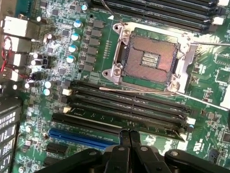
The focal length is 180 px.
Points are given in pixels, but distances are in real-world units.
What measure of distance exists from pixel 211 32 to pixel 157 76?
0.081 meters

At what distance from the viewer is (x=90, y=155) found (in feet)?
0.322

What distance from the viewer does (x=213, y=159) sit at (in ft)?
0.727

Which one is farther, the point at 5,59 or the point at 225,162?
the point at 225,162

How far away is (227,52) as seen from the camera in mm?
206

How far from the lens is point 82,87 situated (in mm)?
214

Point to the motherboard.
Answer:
[103, 44]

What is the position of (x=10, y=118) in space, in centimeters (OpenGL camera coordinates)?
(-12.1, -3.7, -20.4)

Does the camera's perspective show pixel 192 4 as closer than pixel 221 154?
Yes

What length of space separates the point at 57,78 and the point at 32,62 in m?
0.033

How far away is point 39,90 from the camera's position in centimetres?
22.1

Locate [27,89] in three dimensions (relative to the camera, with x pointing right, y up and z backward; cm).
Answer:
(-11.0, -0.3, -22.1)

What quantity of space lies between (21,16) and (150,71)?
0.541 feet

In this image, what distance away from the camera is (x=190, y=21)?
0.659 ft

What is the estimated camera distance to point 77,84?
0.692 ft

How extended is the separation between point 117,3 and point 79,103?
4.99 inches

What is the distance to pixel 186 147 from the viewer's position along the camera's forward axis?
225 millimetres

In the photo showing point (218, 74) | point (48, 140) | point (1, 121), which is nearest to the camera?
point (1, 121)
